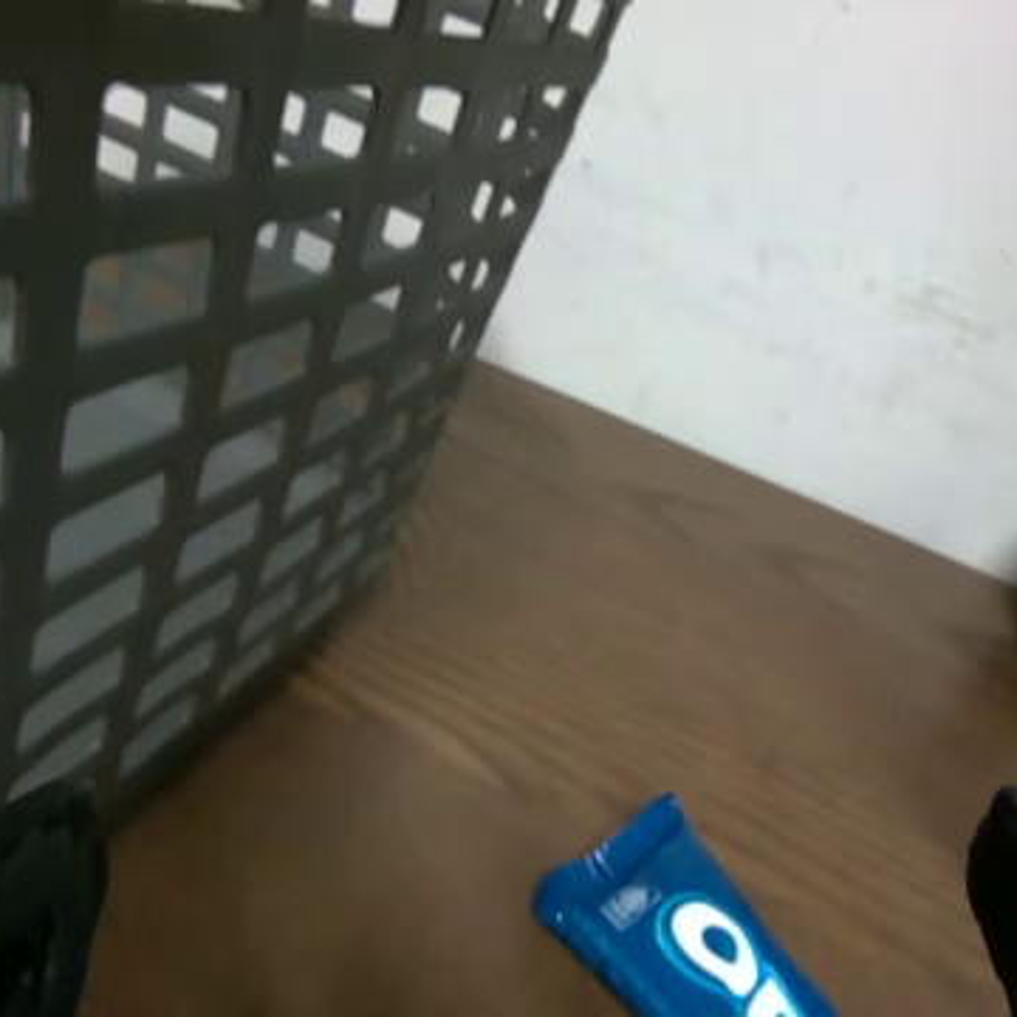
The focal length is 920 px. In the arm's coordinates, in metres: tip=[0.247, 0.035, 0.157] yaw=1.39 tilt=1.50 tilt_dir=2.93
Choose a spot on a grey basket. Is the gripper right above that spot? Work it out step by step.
Grey basket: at (69, 252)
Going straight down, the gripper lands: below the image
Gap right in the image: about -0.070 m
Gap up in the image: about 0.053 m
Image right, in the arm's axes = (cos(yaw), sin(yaw)) = (cos(1.39), sin(1.39)) = (0.180, 0.984)
Image up, in the arm's axes = (-sin(yaw), cos(yaw)) = (-0.984, 0.180)
Move = gap right * image right + gap up * image up = -0.070 * (0.180, 0.984) + 0.053 * (-0.984, 0.180) = (-0.065, -0.059) m
Target = tip + move = (0.247, 0.035) + (-0.065, -0.059) = (0.182, -0.024) m
Length of the move = sqrt((-0.065)^2 + (-0.059)^2) = 0.088 m
Lined up (within 0.02 m)? 0.088 >= 0.02, so no
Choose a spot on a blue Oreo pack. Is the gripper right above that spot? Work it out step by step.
Blue Oreo pack: at (642, 905)
Going straight down, the gripper lands: below the image
Gap right in the image: about 0.085 m
Gap up in the image: about 0.111 m
Image right, in the arm's axes = (cos(yaw), sin(yaw)) = (cos(1.39), sin(1.39)) = (0.180, 0.984)
Image up, in the arm's axes = (-sin(yaw), cos(yaw)) = (-0.984, 0.180)
Move = gap right * image right + gap up * image up = 0.085 * (0.180, 0.984) + 0.111 * (-0.984, 0.180) = (-0.094, 0.104) m
Target = tip + move = (0.247, 0.035) + (-0.094, 0.104) = (0.153, 0.139) m
Length of the move = sqrt((-0.094)^2 + 0.104^2) = 0.140 m
Lined up (within 0.02 m)? 0.140 >= 0.02, so no
